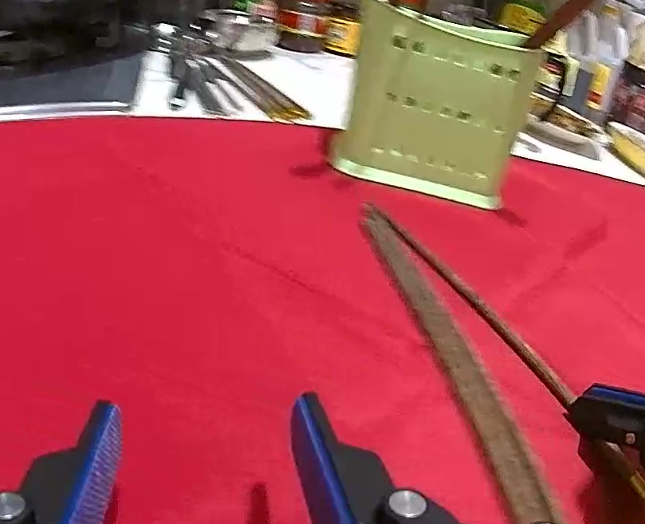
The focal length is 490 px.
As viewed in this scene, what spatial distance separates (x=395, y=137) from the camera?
0.351 meters

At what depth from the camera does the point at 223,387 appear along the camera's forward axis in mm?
185

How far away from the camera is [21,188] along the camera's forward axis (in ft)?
0.871

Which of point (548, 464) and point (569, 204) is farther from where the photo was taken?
point (569, 204)

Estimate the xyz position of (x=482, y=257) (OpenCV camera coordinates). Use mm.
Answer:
(107, -4, 315)

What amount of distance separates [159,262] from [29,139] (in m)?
0.191

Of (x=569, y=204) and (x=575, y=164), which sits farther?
(x=575, y=164)

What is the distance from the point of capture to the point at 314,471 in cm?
9.6

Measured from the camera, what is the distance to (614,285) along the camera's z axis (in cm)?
33.6

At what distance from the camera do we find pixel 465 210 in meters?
0.364

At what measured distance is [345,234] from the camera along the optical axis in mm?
297

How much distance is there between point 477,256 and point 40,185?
0.286 meters

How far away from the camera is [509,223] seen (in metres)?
0.367

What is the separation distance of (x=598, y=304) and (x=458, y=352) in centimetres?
15.2

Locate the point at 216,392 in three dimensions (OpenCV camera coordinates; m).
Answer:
(-0.040, 0.050, 0.182)

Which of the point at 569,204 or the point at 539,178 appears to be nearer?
the point at 569,204

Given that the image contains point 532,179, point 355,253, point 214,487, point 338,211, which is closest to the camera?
point 214,487

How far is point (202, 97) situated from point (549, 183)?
1.199ft

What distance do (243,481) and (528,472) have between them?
0.383 feet

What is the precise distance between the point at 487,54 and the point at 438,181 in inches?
4.15

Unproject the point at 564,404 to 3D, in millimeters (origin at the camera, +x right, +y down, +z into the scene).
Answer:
(126, 67, 221)

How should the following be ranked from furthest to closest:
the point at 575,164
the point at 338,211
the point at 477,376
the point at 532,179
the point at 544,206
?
the point at 575,164 > the point at 532,179 > the point at 544,206 > the point at 338,211 > the point at 477,376

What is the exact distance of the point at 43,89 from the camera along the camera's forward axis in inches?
16.08
